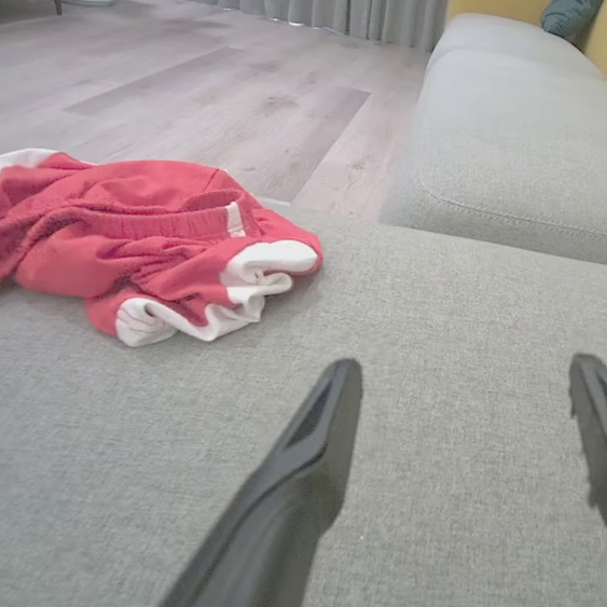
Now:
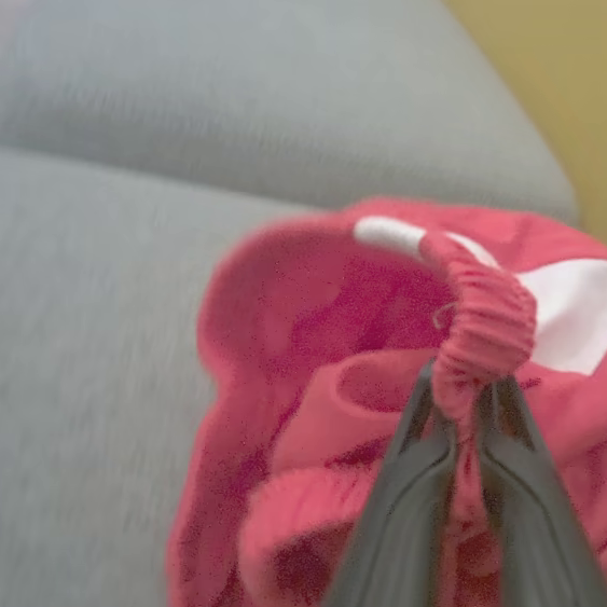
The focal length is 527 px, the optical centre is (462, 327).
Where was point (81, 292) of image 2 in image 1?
[528, 291]
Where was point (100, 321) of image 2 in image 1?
[543, 304]
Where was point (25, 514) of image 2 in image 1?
[546, 371]
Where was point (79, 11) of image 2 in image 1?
[445, 158]
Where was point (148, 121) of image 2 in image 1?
[494, 220]
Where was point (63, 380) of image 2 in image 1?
[538, 324]
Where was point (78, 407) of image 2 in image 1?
[550, 335]
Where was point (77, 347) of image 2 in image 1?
[538, 313]
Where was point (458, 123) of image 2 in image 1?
out of view
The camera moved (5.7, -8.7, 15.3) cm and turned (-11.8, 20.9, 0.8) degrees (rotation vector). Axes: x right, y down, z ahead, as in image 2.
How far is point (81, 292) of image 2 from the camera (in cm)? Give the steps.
In image 1: (528, 291)
Lens distortion: too large to triangulate
Depth by eye ≈ 19.6 cm
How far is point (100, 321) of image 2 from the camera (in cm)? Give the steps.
In image 1: (543, 304)
Lens distortion: too large to triangulate
Depth by eye ≈ 18.9 cm
